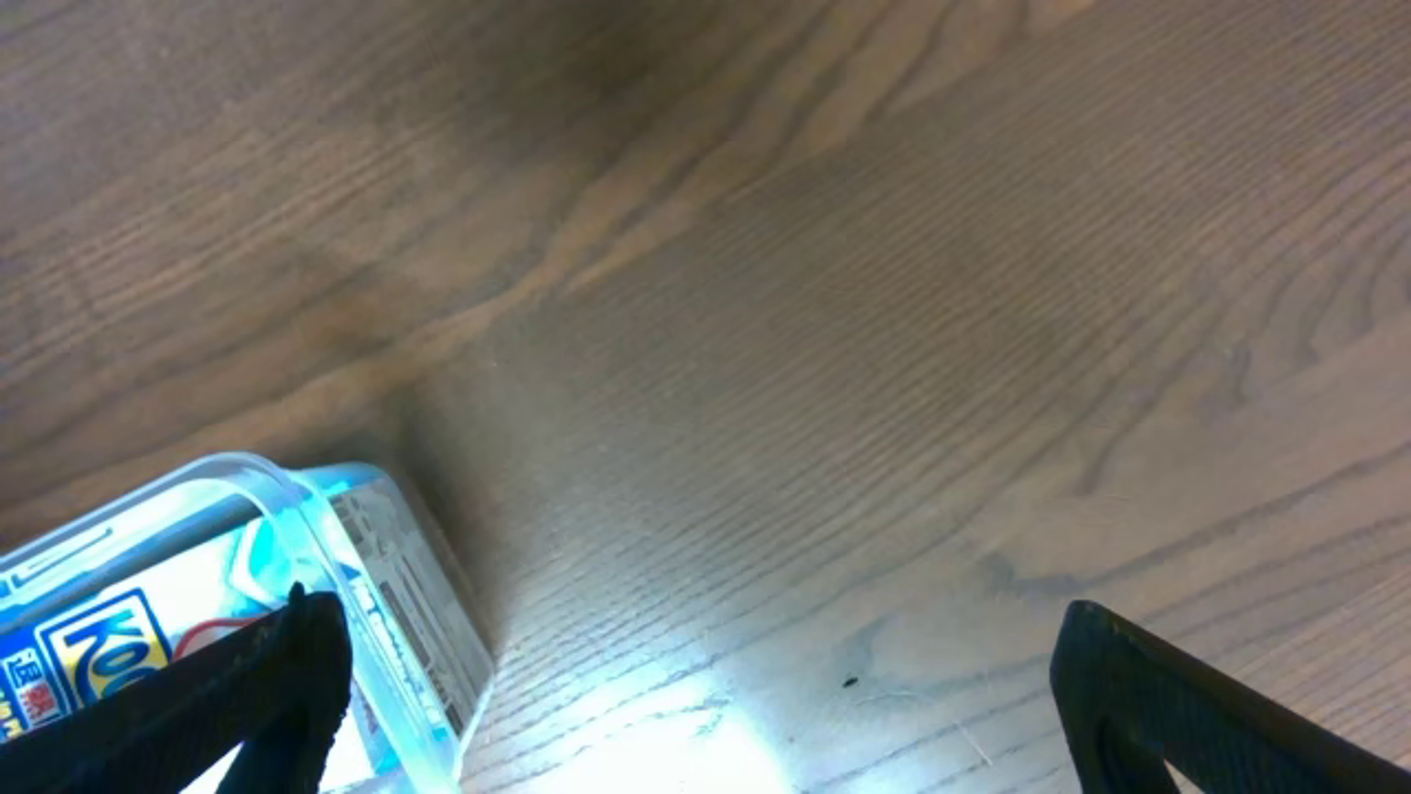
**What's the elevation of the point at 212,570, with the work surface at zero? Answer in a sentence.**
It's 3.5cm up.

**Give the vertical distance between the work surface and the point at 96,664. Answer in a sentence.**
Its height is 3.9cm.

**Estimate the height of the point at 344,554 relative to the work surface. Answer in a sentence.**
Its height is 8.7cm.

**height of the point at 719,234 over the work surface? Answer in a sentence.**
Its height is 0.0cm.

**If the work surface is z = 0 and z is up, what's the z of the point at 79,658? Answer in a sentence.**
Its height is 3.9cm.

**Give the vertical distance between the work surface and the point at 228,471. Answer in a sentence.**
It's 9.9cm up.

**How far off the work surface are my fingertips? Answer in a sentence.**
The drop is 19.9cm.

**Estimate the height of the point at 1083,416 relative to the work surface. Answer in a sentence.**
It's 0.0cm up.

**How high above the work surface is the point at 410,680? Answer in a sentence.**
It's 8.1cm up.

